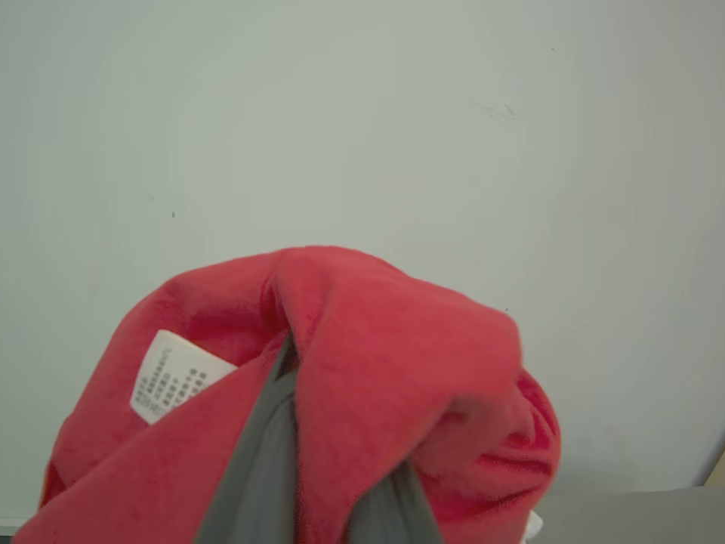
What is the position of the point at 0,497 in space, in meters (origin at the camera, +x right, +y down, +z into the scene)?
(-0.542, 0.336, 0.459)

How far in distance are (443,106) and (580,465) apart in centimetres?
70.8

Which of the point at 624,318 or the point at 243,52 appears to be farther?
the point at 624,318

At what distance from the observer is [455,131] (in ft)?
1.69

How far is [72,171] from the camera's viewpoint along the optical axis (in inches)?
16.05

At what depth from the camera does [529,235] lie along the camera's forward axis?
1.890 ft

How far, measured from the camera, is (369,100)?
48.0 cm

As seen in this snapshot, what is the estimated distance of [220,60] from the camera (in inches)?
16.83

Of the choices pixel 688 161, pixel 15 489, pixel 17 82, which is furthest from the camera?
pixel 688 161

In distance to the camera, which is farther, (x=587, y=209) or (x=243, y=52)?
(x=587, y=209)

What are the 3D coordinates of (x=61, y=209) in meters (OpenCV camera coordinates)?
(-0.360, -0.076, 0.412)

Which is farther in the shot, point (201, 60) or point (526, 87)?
point (526, 87)

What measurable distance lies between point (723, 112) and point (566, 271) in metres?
0.35

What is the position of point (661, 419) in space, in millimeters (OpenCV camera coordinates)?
(599, 295, 748)

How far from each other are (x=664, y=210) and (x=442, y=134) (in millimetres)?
406

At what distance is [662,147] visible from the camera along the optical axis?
0.60 meters

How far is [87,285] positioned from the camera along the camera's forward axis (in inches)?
17.14

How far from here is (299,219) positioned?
48.8 cm

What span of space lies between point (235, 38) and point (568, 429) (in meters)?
0.81

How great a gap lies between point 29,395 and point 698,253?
107.5 cm

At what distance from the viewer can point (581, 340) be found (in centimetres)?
64.5

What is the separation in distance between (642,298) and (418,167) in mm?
465

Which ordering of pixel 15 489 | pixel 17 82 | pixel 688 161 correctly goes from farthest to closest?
pixel 688 161 > pixel 15 489 > pixel 17 82
